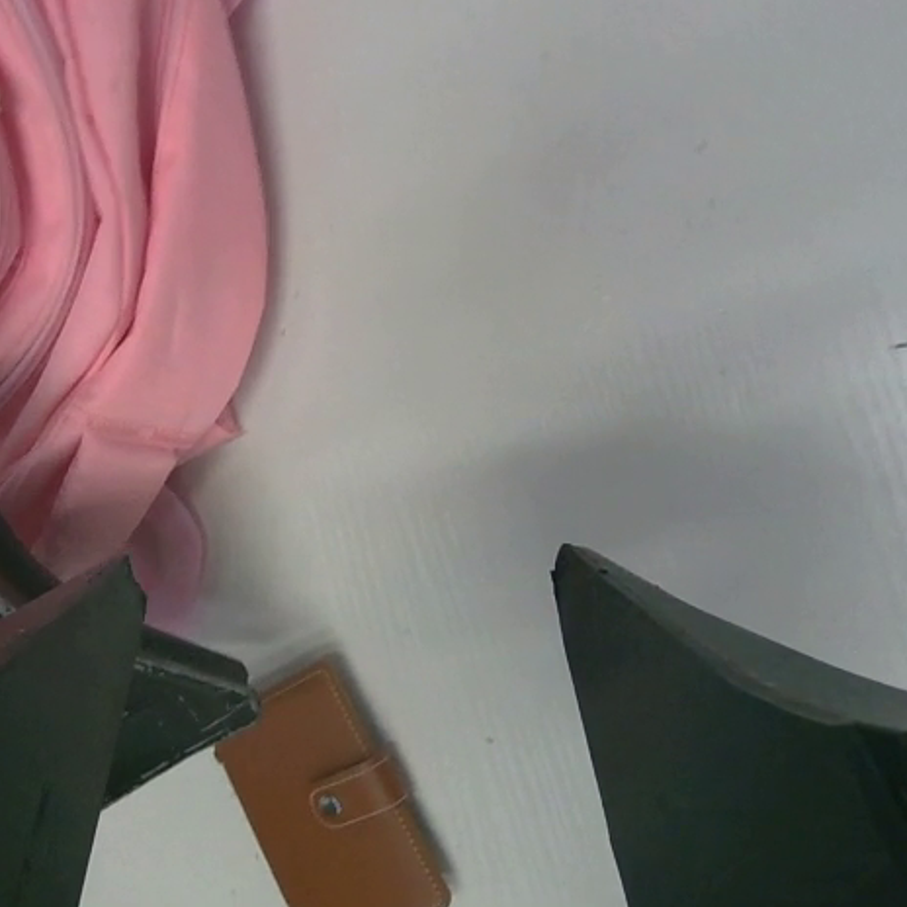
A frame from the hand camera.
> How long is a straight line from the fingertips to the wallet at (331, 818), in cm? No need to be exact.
It measures 21 cm.
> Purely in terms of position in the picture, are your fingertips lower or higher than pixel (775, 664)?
In the picture, the fingertips appear higher than pixel (775, 664).
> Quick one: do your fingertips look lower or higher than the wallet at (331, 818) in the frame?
The fingertips are higher in the frame.
